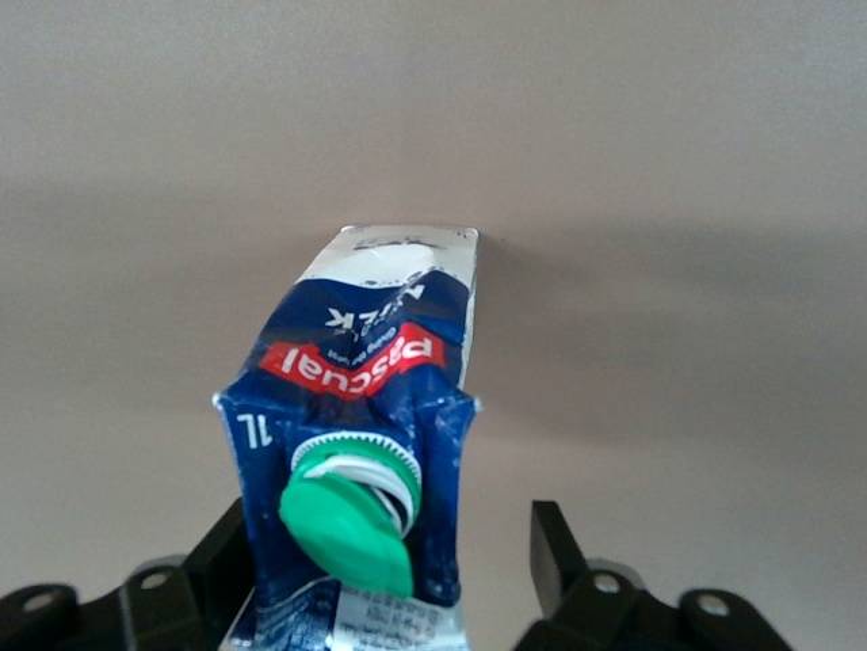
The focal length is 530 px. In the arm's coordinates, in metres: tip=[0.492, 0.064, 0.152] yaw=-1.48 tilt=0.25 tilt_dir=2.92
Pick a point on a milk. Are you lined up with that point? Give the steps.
Milk: pixel (366, 393)
Going straight down, the gripper lands at: (402, 518)
Offset right in the image ≈ -0.005 m
Offset up in the image ≈ 0.054 m
Image right, in the arm's axes = (cos(yaw), sin(yaw)) = (cos(-1.48), sin(-1.48)) = (0.091, -0.996)
Image up, in the arm's axes = (-sin(yaw), cos(yaw)) = (0.996, 0.091)
Move = offset right · image right + offset up · image up = -0.005 · (0.091, -0.996) + 0.054 · (0.996, 0.091) = (0.053, 0.010) m
New position = tip + move = (0.492, 0.064) + (0.053, 0.010) = (0.545, 0.074) m
Distance to move = √(0.053² + 0.010²) = 0.054 m
Lined up (within 0.02 m)? 0.054 ≥ 0.02, so no
